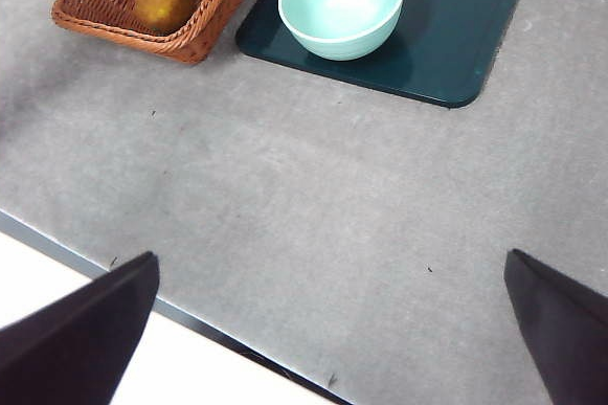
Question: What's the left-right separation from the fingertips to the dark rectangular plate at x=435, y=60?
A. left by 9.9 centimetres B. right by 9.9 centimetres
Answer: B.

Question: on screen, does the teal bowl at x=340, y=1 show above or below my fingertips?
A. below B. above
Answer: B.

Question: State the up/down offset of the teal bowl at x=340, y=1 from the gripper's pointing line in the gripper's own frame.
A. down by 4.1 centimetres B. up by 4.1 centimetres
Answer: B.

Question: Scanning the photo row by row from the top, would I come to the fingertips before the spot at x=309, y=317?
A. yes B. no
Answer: A.

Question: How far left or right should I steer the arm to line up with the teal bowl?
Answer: Right by 0.9 centimetres

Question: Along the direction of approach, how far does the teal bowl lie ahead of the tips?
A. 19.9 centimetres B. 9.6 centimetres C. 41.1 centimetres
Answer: C.

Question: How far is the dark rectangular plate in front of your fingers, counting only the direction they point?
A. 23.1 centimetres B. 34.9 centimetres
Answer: B.

